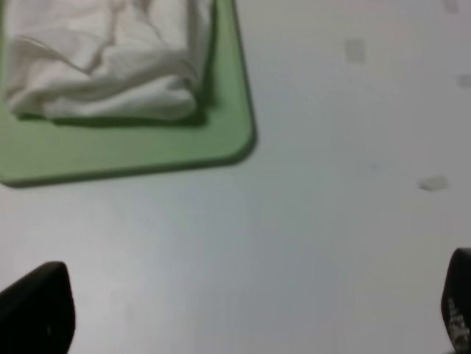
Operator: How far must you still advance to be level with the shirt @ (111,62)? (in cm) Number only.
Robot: 30.2
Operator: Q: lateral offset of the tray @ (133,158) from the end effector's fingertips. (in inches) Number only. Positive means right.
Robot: -4.1
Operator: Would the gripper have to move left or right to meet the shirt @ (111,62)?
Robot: left
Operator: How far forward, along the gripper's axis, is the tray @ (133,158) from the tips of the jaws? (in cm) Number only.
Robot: 30.2
